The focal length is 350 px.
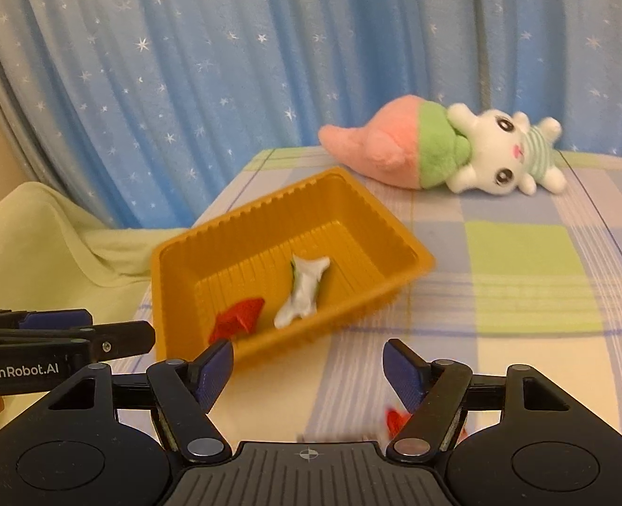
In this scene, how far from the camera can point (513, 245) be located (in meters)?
0.38

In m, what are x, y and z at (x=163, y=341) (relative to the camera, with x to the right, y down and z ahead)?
(-0.141, 0.084, 0.310)

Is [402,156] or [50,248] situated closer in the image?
[402,156]

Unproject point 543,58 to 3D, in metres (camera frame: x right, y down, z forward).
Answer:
(0.458, -0.387, 0.504)

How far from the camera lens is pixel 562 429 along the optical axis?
0.05 m

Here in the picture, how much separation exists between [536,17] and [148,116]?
90.8 centimetres

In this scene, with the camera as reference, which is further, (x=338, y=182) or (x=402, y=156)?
(x=338, y=182)

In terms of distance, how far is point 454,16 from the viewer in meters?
0.46

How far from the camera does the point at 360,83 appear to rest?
2.177ft

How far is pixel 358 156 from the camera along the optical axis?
1.702ft

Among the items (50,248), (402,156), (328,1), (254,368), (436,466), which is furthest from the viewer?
(50,248)

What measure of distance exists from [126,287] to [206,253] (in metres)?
0.78

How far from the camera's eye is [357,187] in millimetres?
414

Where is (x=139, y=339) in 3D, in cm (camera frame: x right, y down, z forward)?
(-8.9, 4.5, 16.4)

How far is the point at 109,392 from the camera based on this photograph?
69mm

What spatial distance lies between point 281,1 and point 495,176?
1.688 ft

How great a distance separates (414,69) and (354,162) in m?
0.31

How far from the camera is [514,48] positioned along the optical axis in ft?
1.60

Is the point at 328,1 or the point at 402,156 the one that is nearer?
the point at 402,156

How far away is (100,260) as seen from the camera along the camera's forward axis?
1.07 m

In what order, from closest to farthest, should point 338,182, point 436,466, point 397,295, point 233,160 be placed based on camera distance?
point 436,466 → point 397,295 → point 338,182 → point 233,160

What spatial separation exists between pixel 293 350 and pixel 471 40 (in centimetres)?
56.6

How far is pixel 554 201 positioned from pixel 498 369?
0.30m
